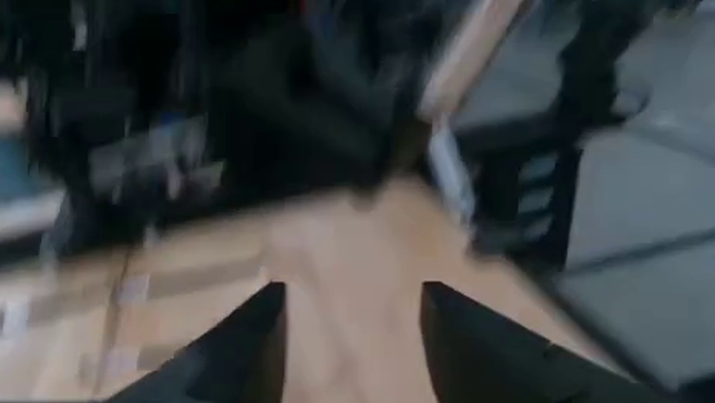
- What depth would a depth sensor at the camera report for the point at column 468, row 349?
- 82 mm
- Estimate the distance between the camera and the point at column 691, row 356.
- 1329 mm
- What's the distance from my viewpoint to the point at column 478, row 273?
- 419 mm
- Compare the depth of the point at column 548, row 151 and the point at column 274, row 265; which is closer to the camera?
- the point at column 274, row 265
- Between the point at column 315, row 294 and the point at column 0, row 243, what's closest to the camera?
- the point at column 315, row 294
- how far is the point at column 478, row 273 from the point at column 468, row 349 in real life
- 349 mm
